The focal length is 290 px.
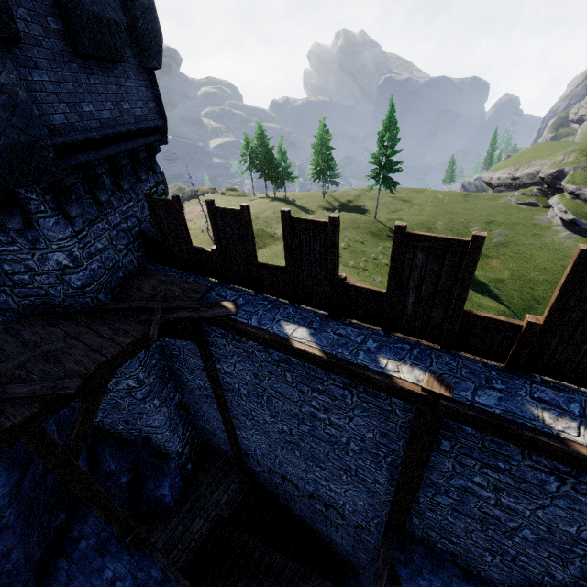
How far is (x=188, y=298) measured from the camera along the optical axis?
6.62m

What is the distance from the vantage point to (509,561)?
5430mm

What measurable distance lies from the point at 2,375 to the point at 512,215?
55.4m

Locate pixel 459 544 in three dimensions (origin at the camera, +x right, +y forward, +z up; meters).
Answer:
(3.39, 5.98, -5.11)

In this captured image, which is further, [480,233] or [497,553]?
[497,553]

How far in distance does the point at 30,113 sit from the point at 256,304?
4.73 m

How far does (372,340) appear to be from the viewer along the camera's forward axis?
5.24 metres

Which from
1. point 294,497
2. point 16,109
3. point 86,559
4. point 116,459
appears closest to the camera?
point 16,109

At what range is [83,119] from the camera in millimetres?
5562

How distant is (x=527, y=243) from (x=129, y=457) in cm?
4710

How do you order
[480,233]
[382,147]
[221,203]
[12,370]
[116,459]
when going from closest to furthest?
[480,233] < [12,370] < [116,459] < [382,147] < [221,203]

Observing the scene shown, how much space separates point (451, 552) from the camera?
6.31 metres

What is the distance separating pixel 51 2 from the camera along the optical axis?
4.97 metres

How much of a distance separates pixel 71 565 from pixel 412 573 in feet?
25.5

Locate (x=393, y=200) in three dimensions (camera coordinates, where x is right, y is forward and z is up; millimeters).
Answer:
(18638, 54969, 17435)

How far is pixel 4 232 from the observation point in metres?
5.48

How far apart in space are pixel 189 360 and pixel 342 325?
4.98 m

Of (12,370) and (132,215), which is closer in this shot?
(12,370)

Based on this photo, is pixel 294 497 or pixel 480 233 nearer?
pixel 480 233

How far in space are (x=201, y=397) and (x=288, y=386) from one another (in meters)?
4.39

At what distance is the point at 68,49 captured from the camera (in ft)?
17.3

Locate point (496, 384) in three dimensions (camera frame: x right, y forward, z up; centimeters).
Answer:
(298, 430, -134)

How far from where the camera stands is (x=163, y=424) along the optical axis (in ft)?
29.6
